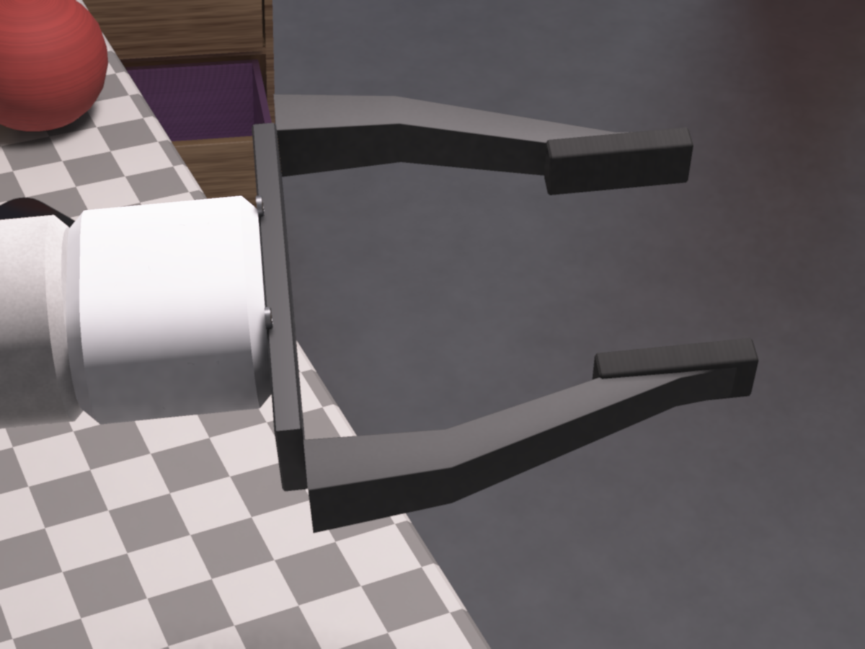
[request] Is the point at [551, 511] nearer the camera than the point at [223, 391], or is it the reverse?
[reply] The point at [223, 391]
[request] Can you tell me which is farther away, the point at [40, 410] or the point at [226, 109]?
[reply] The point at [226, 109]
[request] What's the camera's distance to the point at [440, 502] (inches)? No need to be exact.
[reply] ~14 in
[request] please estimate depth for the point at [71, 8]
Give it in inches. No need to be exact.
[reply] ~28 in
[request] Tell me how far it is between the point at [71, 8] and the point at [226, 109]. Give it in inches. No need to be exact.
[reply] ~55 in
